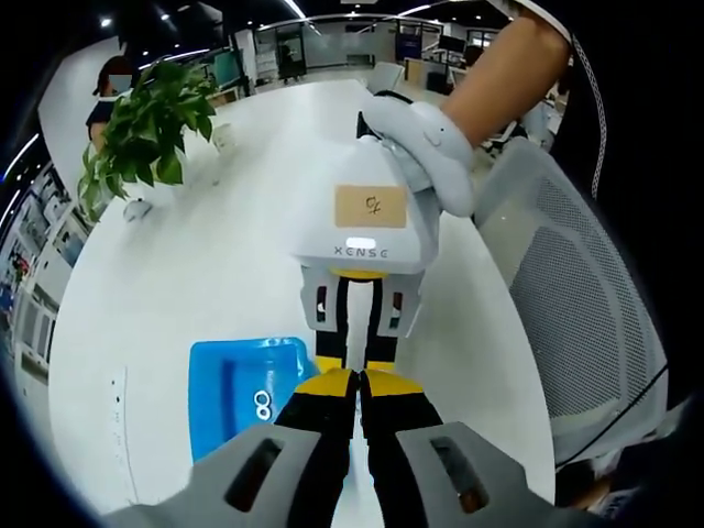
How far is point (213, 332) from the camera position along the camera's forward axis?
0.241m

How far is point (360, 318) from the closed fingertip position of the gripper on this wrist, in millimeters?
137

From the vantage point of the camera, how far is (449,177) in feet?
0.245

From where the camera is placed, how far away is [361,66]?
436.9 centimetres

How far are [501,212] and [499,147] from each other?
2.141 meters

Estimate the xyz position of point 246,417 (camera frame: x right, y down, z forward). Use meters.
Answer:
(-0.113, 0.157, 0.182)

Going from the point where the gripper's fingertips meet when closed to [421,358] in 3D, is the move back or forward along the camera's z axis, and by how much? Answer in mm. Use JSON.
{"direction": "forward", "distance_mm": 106}

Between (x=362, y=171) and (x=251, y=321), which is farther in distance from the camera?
(x=251, y=321)

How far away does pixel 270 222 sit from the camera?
1.142 ft

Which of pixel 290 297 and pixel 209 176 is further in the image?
pixel 209 176

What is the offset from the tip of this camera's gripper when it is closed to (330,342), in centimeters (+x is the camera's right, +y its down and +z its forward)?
(-2.3, -0.1, 5.0)

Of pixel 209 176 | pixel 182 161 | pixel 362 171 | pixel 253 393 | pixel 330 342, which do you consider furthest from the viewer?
pixel 209 176

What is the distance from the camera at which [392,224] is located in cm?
8.0

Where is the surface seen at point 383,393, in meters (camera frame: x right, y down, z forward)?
(0.010, 0.051, 0.082)

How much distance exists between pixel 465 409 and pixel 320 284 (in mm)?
192

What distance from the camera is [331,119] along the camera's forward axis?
62.8 cm

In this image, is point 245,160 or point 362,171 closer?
point 362,171

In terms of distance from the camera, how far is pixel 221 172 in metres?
0.470

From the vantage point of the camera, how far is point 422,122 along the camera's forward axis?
69mm

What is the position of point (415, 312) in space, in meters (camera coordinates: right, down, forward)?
(0.041, 0.033, 0.157)

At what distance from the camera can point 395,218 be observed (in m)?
0.080

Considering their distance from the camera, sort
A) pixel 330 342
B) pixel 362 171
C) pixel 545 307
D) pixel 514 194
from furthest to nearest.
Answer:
pixel 514 194
pixel 545 307
pixel 330 342
pixel 362 171

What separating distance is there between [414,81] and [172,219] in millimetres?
5317

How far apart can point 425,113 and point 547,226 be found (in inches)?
11.81

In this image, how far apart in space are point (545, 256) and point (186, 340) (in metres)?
0.499

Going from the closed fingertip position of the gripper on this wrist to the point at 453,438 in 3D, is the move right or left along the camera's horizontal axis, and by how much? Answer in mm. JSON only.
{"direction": "right", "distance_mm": 24}

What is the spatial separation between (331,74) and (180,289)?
5.796 metres
